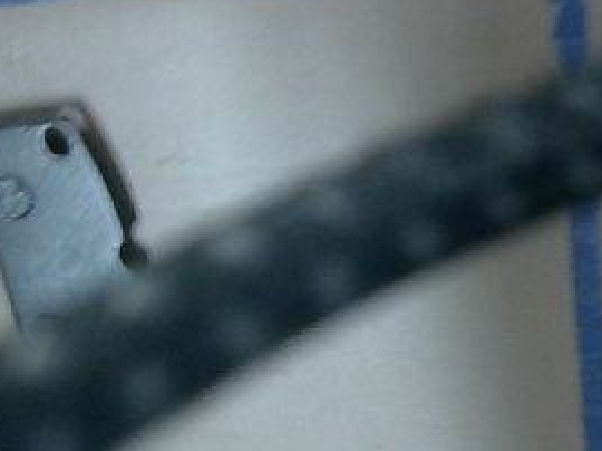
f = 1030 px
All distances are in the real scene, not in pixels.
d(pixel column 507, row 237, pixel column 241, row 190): 80 mm
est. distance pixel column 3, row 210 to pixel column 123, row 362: 168 mm
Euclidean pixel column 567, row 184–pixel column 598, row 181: 7 mm
